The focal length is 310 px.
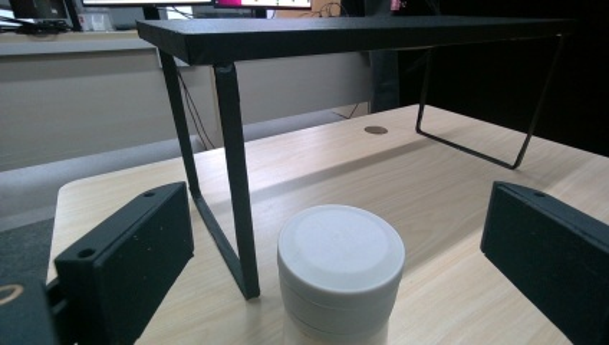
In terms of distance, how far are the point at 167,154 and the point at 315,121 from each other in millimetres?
1005

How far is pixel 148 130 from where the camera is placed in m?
1.472

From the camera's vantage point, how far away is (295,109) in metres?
2.003

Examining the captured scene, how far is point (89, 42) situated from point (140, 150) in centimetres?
55.1

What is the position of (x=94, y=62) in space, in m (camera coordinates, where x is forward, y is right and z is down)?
(1.250, -0.852, -0.446)

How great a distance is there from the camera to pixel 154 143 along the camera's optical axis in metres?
1.625

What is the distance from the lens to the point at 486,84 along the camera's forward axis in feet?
4.452

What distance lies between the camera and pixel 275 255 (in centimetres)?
34.4

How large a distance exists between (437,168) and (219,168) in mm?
376

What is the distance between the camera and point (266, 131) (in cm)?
193.7

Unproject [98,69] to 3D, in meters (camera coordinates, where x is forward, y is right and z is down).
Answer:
(1.266, -0.845, -0.422)

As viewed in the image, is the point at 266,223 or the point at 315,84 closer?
the point at 266,223

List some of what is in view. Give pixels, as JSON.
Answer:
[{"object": "white canister", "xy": [341, 270]}]

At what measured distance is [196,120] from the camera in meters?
1.585

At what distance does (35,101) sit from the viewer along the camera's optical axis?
119.7cm

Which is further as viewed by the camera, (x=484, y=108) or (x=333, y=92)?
(x=333, y=92)

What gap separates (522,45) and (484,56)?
0.158m

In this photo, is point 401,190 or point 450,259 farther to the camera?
point 401,190
